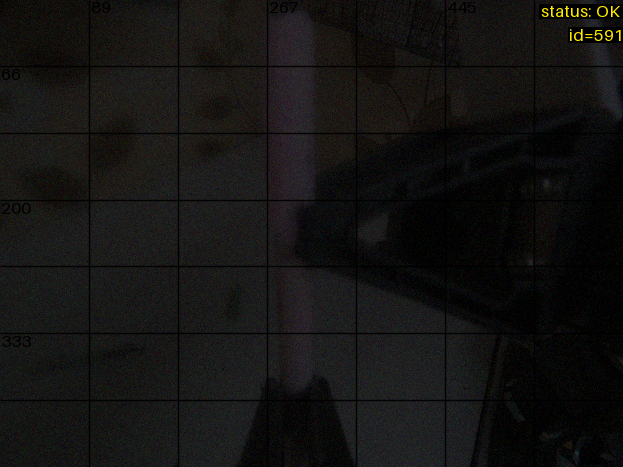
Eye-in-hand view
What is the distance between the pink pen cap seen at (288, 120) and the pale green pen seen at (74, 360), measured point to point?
That's roughly 41.4 cm.

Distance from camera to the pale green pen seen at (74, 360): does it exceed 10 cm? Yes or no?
yes

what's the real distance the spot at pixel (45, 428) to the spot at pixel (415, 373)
Roughly 45.0 cm.

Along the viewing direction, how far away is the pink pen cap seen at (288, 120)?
Depth: 7.3 cm.

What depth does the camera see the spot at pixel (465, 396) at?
Looks like 39.3 cm.

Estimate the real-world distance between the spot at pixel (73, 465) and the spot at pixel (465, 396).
Straight line: 47.5 cm.

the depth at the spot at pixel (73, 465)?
Approximately 25.8 cm.

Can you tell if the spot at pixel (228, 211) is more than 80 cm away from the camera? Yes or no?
no

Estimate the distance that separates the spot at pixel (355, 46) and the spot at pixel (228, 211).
About 44.1 cm apart.

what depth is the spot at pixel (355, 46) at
I'd say 62.1 cm.

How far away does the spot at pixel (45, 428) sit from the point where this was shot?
About 27.2 cm.

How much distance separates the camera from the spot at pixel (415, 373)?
Approximately 40.0 cm.

